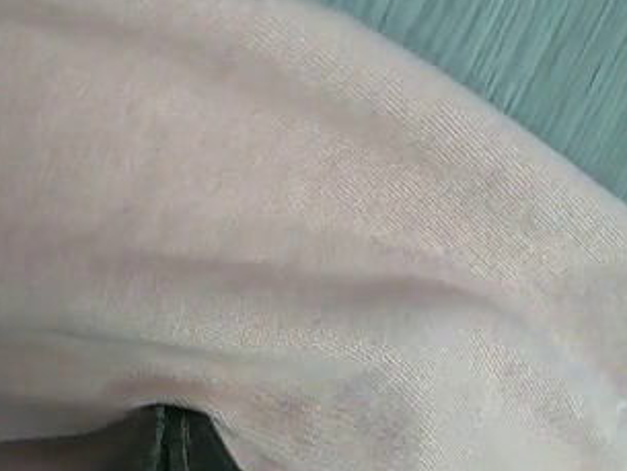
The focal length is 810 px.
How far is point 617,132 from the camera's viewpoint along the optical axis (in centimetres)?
17.2

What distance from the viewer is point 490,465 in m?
0.177

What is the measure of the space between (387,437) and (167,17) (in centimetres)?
9.0

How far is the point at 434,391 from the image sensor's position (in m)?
0.162

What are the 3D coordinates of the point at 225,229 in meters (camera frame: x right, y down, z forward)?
(-0.016, -0.001, 0.142)

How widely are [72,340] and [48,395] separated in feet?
0.040

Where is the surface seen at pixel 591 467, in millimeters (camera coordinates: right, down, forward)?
(63, 54, 191)

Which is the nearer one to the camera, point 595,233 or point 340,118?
point 340,118

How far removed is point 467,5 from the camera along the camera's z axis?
0.146m

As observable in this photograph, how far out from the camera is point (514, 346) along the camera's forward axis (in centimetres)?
17.0

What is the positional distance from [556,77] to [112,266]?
0.293ft

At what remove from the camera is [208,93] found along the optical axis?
134mm

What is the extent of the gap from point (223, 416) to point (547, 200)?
2.88 inches

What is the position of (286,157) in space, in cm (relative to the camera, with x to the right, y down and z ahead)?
(-0.5, -1.3, 14.3)

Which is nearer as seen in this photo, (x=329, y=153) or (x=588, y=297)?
(x=329, y=153)

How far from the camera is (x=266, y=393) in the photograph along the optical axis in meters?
0.150

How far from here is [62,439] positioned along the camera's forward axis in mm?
141

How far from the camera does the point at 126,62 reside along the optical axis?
12.7 cm

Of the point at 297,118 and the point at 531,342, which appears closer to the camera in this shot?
the point at 297,118

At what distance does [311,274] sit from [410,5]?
4.8cm

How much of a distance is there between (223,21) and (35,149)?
3.5 cm
